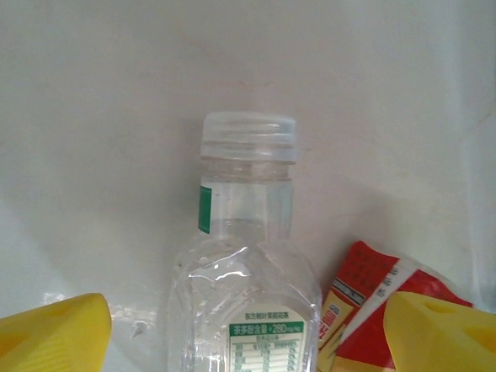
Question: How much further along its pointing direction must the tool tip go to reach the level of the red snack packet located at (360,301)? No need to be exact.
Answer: 0.05 metres.

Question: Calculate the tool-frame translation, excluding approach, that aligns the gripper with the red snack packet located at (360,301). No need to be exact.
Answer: Right by 0.06 metres / down by 0.05 metres.

